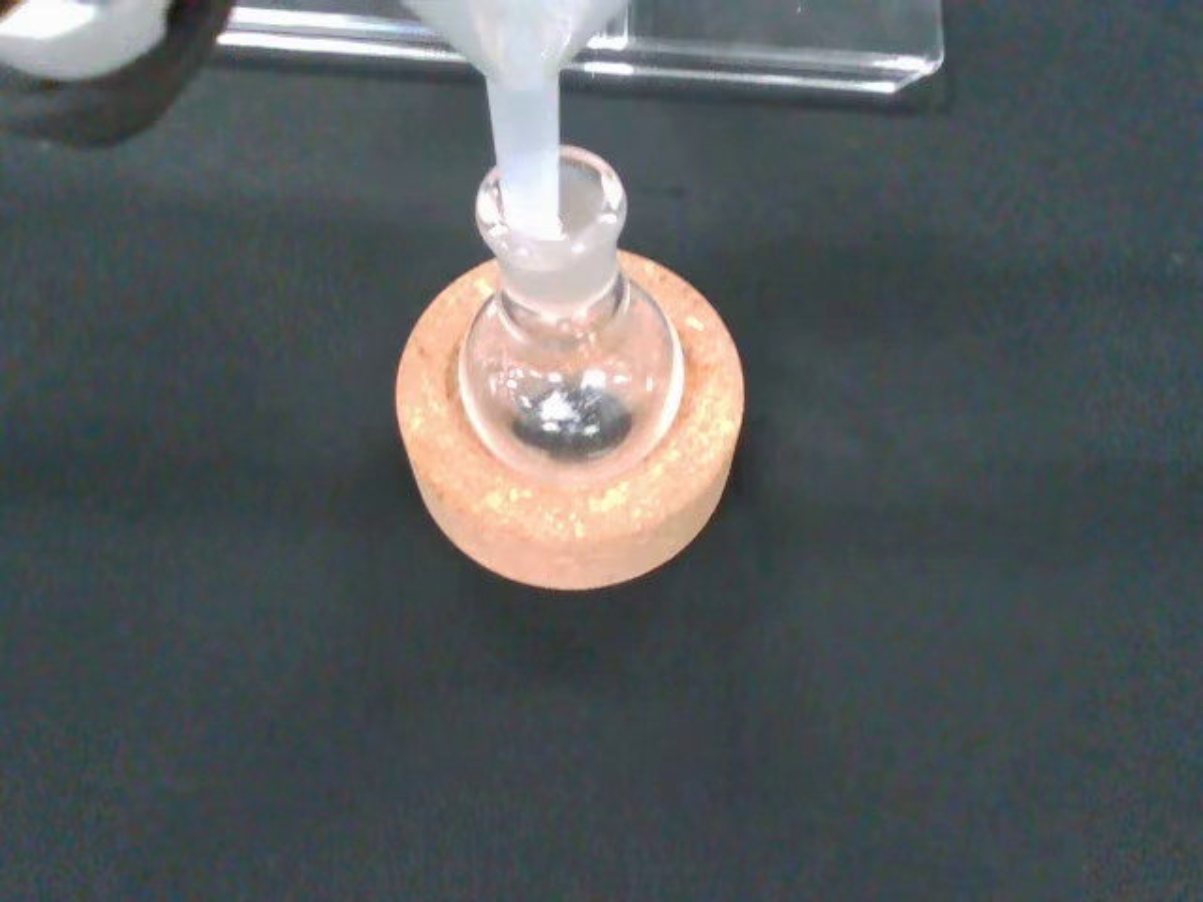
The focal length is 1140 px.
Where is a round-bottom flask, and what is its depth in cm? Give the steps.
Pixel: (570, 356)
Edges: (460, 358), (644, 290)
Size in the image = √((644 − 460)² + (358 − 290)²) = 196 px
Physical size ≈ 4.3 cm
Distance = focal length × physical size / size in the image = 1140 × 4.3 / 196 = 25.0 cm
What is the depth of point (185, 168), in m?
0.318
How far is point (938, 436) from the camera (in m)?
0.285
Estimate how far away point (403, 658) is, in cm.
25.6
